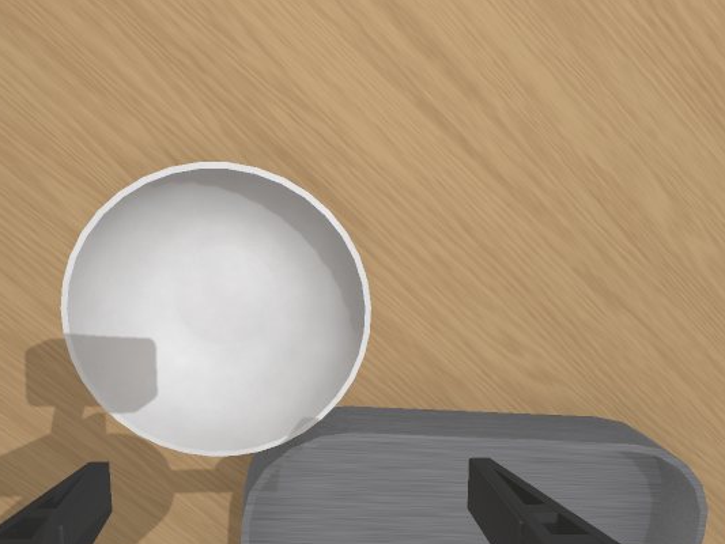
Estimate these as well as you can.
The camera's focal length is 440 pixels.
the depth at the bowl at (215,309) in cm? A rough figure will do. Somewhere near 25 centimeters.
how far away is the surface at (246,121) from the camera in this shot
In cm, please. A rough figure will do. The camera is 24 centimeters from the surface at (246,121).
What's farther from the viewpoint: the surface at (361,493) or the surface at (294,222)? The surface at (361,493) is further away.
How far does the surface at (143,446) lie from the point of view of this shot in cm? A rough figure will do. Depth: 26 centimeters.
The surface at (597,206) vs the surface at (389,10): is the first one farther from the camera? yes
